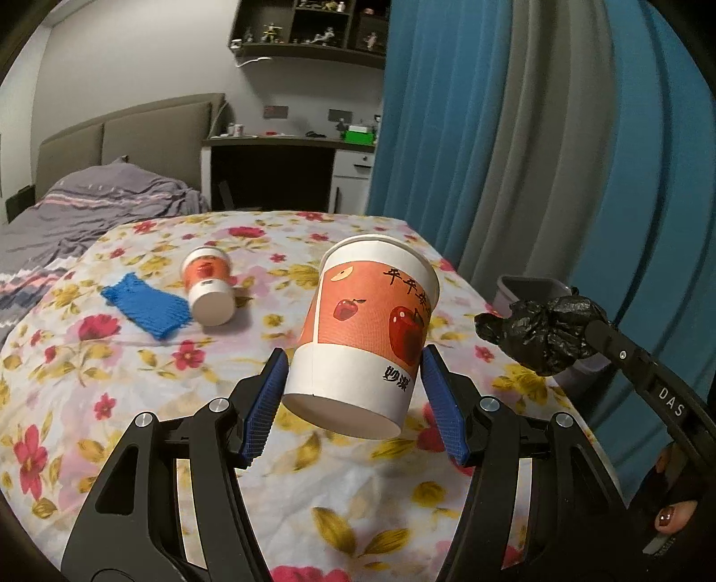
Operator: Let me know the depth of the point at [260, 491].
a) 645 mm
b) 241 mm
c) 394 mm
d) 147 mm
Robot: d)
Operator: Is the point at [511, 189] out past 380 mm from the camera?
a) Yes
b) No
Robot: a)
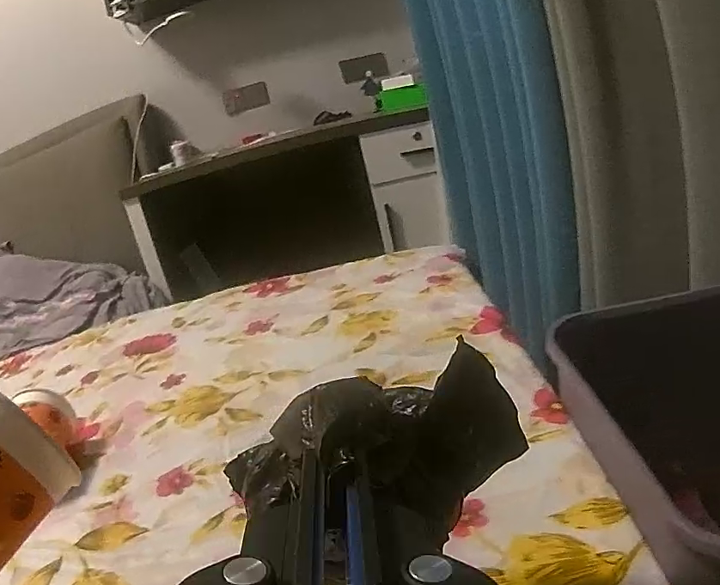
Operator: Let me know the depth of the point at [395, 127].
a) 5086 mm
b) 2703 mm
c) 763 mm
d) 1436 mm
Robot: d)
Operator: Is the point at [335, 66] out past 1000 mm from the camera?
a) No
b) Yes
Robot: b)
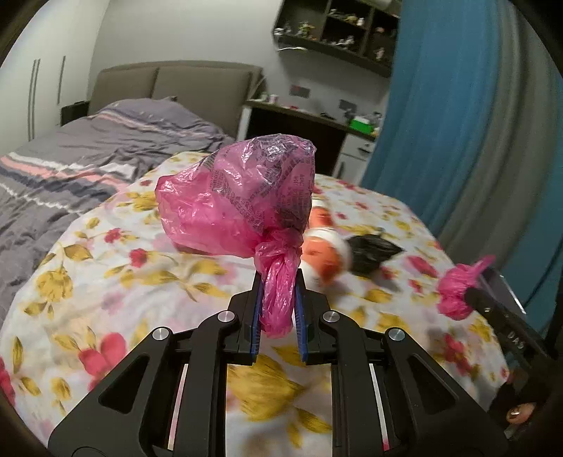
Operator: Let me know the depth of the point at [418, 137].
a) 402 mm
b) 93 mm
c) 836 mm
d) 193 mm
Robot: c)
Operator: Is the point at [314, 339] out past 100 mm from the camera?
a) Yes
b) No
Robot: b)
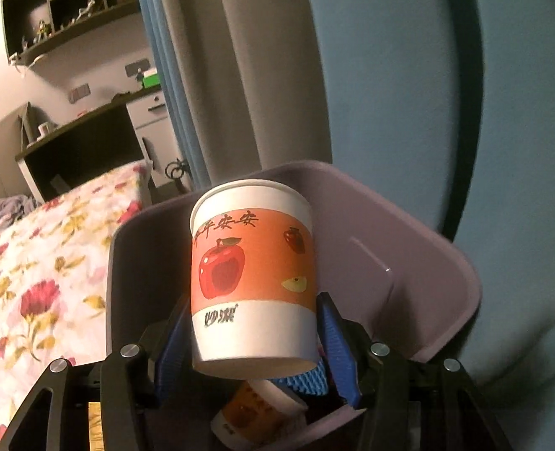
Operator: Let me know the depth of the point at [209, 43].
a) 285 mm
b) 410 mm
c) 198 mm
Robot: a)
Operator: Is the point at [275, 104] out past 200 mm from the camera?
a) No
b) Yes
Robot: b)
